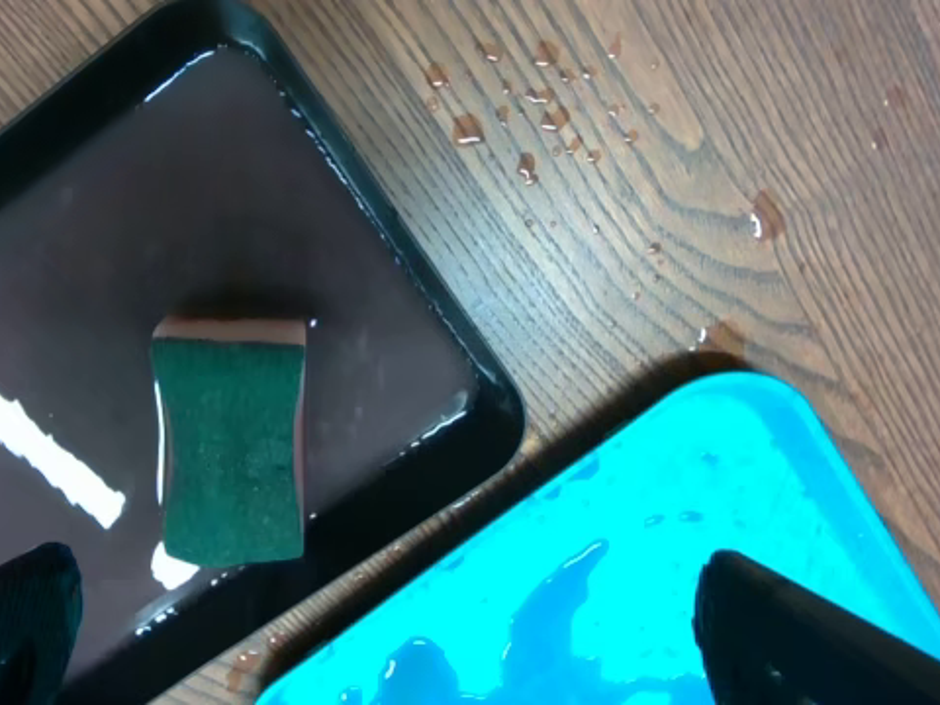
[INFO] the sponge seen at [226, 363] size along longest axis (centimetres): 9.2
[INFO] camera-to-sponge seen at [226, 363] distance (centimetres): 22.2
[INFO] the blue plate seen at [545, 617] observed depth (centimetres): 30.4
